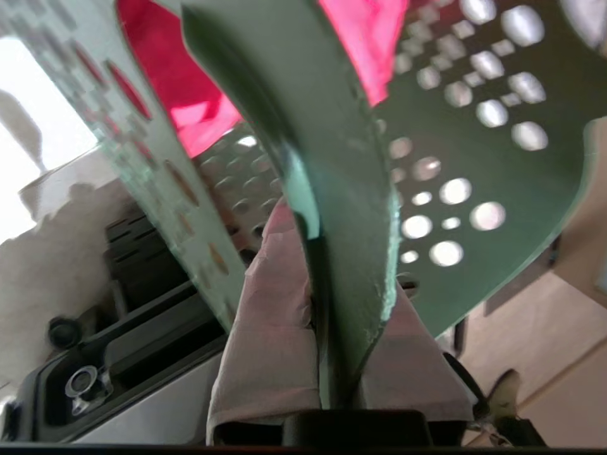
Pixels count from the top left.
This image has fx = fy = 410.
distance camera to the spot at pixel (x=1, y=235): 41.5 centimetres
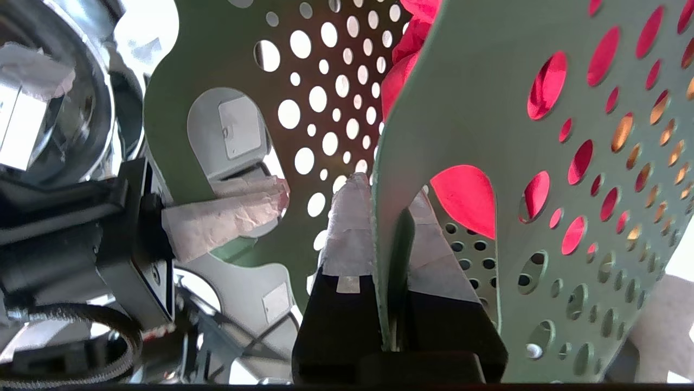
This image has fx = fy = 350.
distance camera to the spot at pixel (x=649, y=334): 53.9 centimetres
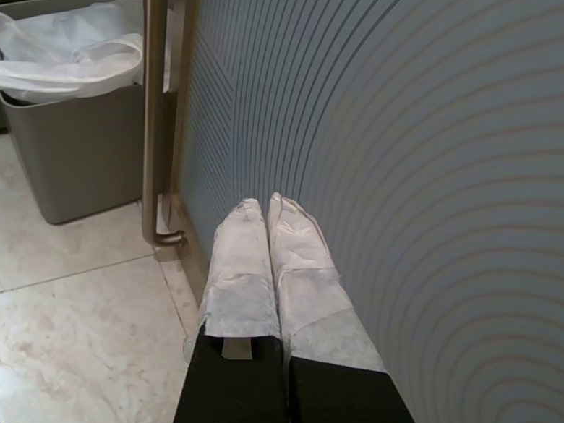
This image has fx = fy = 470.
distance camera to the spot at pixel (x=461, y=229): 28.2 centimetres
